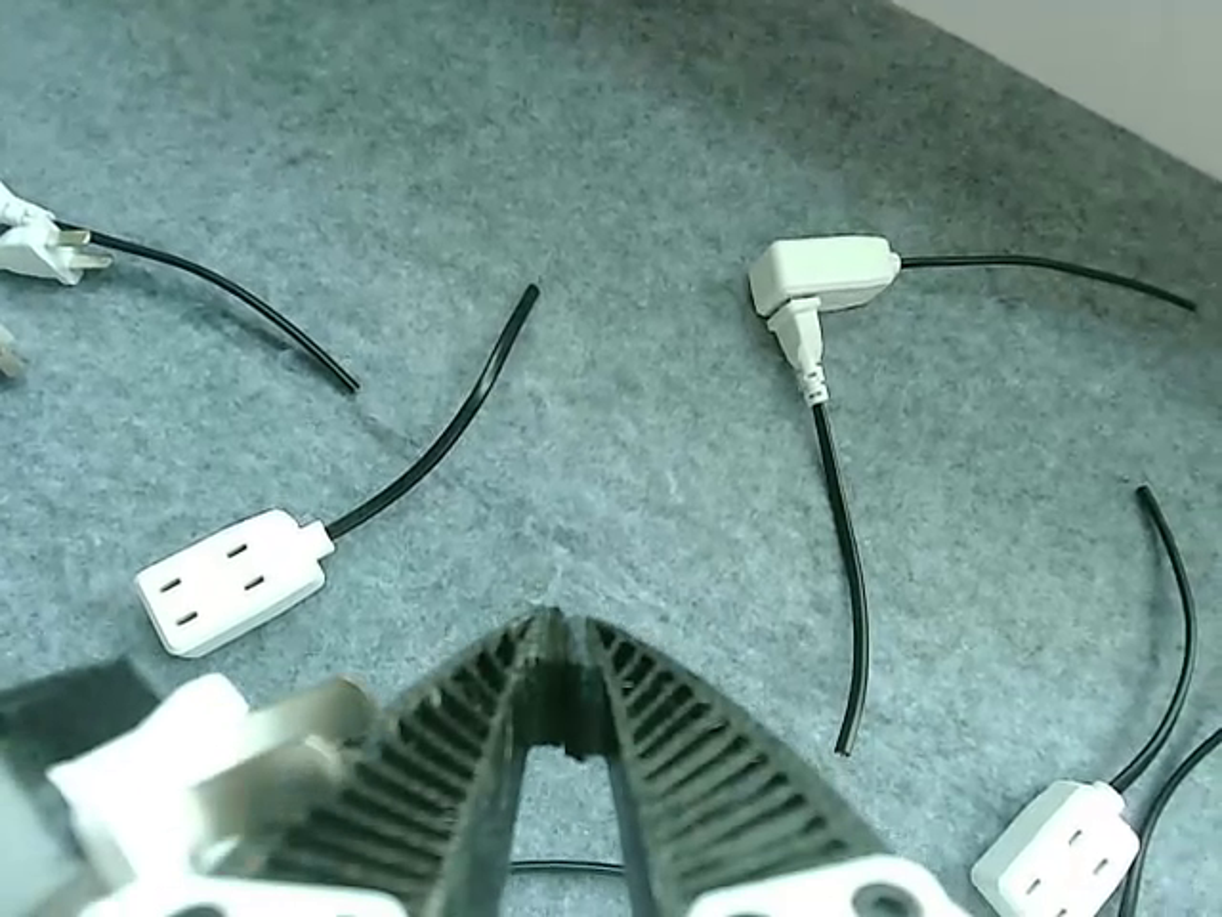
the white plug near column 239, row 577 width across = 0.032 m.
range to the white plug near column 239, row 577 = 0.272 m.
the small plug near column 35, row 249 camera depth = 0.296 m.
